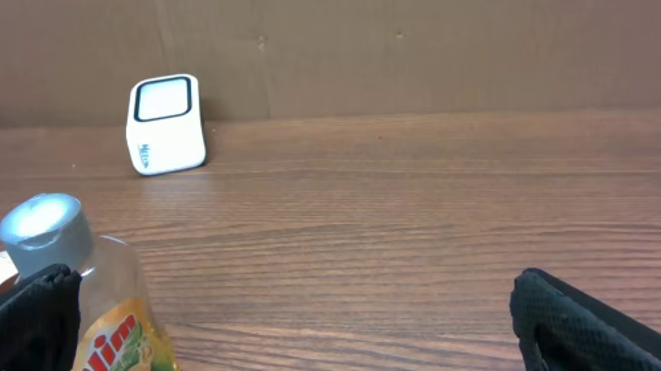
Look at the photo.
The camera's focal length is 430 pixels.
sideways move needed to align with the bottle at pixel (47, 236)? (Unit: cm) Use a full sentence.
The TCP must translate sideways to align with the bottle at pixel (47, 236), by 10.5 centimeters left.

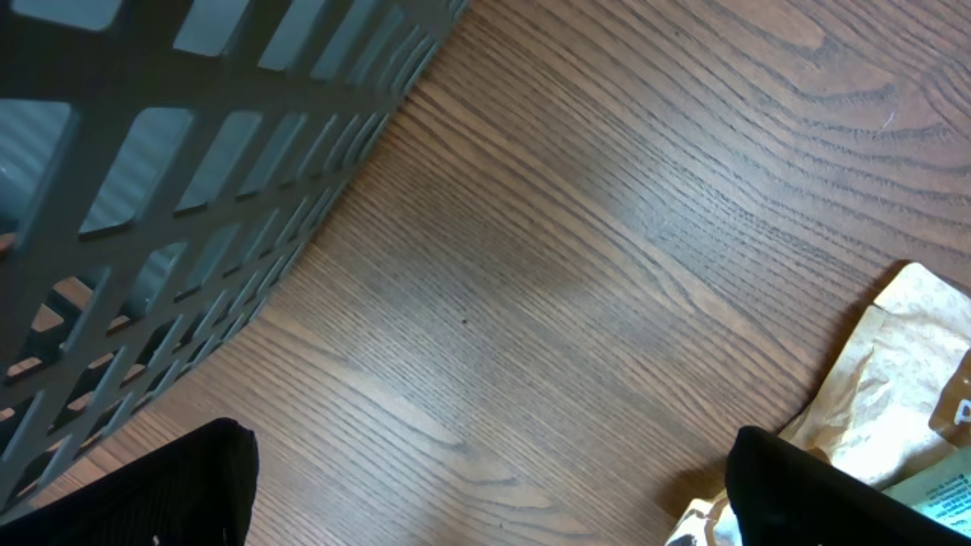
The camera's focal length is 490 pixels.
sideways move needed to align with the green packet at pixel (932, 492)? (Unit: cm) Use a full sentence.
The TCP must translate sideways to align with the green packet at pixel (932, 492), by 19.8 centimeters right.

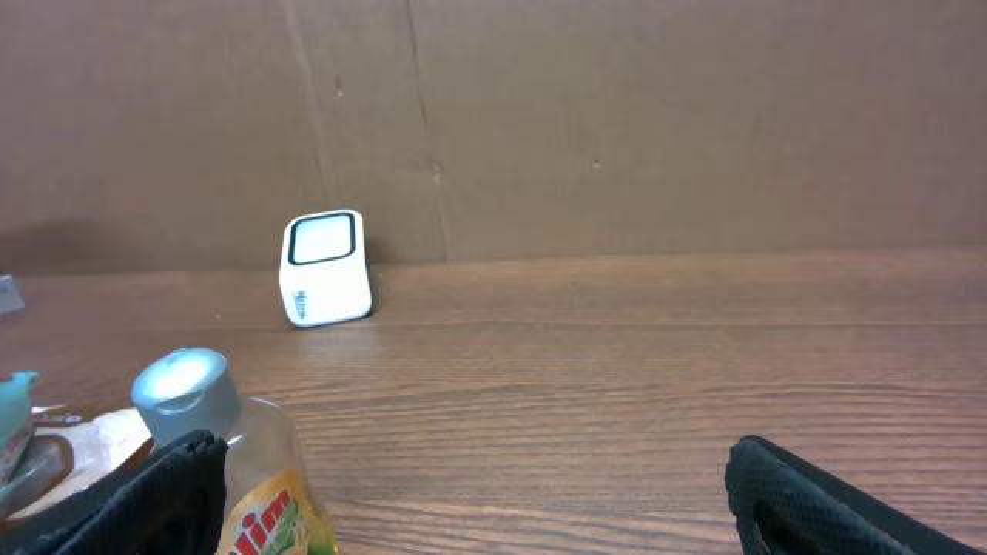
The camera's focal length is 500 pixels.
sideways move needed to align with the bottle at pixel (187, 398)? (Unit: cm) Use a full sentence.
The TCP must translate sideways to align with the bottle at pixel (187, 398), by 10.5 centimeters left.

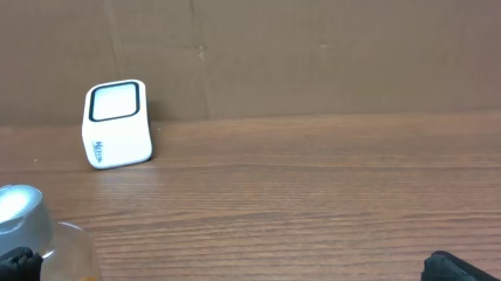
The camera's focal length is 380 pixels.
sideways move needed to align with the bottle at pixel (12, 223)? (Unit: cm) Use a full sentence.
The TCP must translate sideways to align with the bottle at pixel (12, 223), by 10.5 centimeters left.

